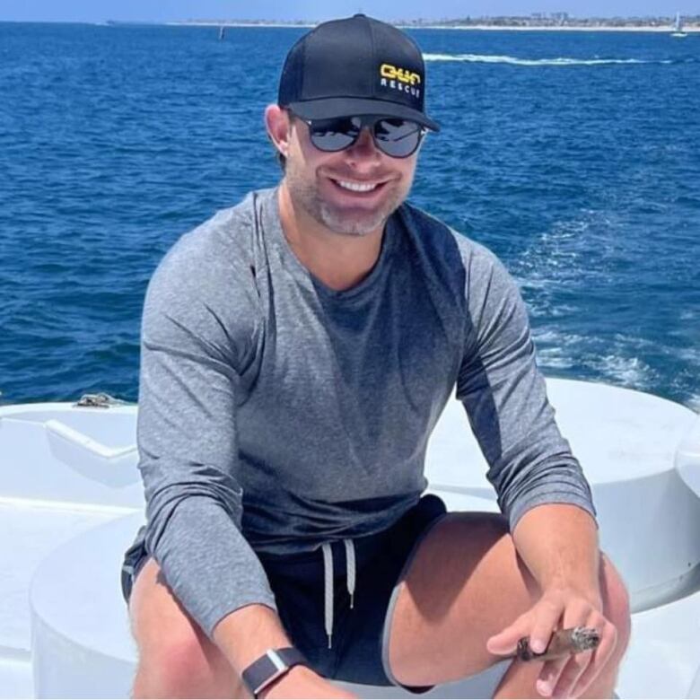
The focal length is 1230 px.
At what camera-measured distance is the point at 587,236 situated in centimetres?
1391

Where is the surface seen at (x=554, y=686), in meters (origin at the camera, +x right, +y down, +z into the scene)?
(0.31, 0.51, 1.86)

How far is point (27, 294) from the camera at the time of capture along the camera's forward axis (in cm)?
1172

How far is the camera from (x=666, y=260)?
460 inches

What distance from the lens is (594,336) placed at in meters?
8.67

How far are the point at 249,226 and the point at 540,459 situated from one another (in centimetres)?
64

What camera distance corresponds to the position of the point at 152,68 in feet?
216

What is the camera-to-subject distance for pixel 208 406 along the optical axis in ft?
6.27

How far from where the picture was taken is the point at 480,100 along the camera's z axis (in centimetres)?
4312

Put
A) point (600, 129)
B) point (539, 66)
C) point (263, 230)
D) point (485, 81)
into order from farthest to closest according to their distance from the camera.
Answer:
point (539, 66) > point (485, 81) > point (600, 129) > point (263, 230)

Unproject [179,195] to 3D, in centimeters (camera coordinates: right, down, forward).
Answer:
(-283, -257, 2044)

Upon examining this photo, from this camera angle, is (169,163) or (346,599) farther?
(169,163)

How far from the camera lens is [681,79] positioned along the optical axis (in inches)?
2292

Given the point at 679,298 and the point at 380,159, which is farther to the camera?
the point at 679,298

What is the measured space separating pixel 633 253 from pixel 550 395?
8581mm

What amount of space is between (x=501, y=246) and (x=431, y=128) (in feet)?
40.8

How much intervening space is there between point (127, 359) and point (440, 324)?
7.41m

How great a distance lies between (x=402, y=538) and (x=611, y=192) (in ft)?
56.1

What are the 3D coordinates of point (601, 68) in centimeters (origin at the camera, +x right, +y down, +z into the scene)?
(1395, -1559, 6831)

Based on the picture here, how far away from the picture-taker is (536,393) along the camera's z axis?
86.0 inches

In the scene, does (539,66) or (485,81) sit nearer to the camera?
(485,81)

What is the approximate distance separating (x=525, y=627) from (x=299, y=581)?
17.9 inches

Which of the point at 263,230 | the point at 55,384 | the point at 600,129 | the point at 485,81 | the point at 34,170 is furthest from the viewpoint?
the point at 485,81
